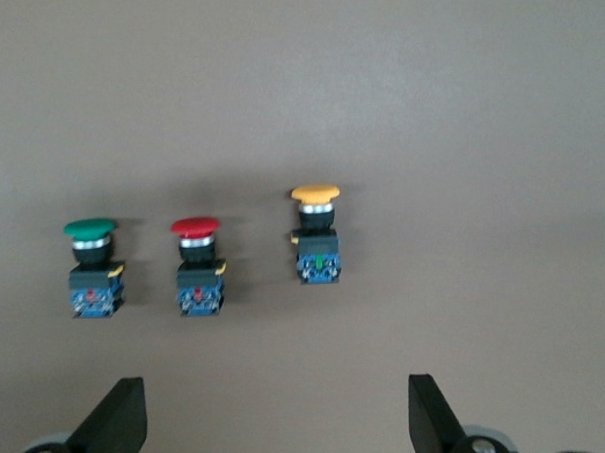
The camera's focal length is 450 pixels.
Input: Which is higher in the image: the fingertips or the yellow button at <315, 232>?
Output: the yellow button at <315, 232>
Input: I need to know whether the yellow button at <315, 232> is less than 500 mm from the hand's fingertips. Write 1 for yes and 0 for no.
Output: 1
